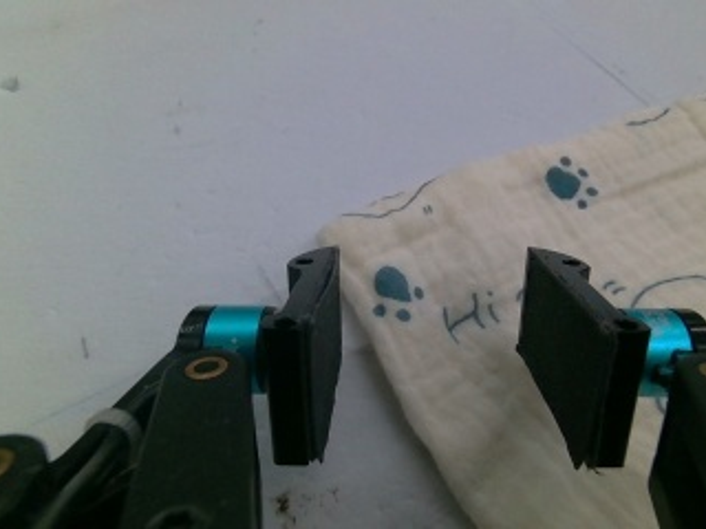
What's farther from the viewpoint: the spot at [587, 212] or the spot at [40, 364]?
A. the spot at [40, 364]
B. the spot at [587, 212]
Answer: B
I'd like the distance from the camera to the spot at [440, 115].
A. 33 centimetres
B. 8 centimetres
C. 4 centimetres
D. 16 centimetres
Answer: D
How far does the camera sit from the spot at [115, 327]?
A. 19 centimetres
B. 12 centimetres
Answer: B
Of the two, the spot at [515, 34] and the spot at [104, 221], which is closest to the camera?
A. the spot at [104, 221]
B. the spot at [515, 34]
Answer: A
Quick one: depth of the spot at [159, 325]?
A. 21 centimetres
B. 4 centimetres
C. 12 centimetres
D. 6 centimetres
Answer: C
Quick check: how far is the spot at [587, 212] from the spot at [115, 327]?
A. 28 centimetres
B. 13 centimetres
C. 6 centimetres
Answer: B
The spot at [104, 221] is how far from the spot at [440, 115]?
A. 24 centimetres
B. 16 centimetres
C. 11 centimetres
Answer: C
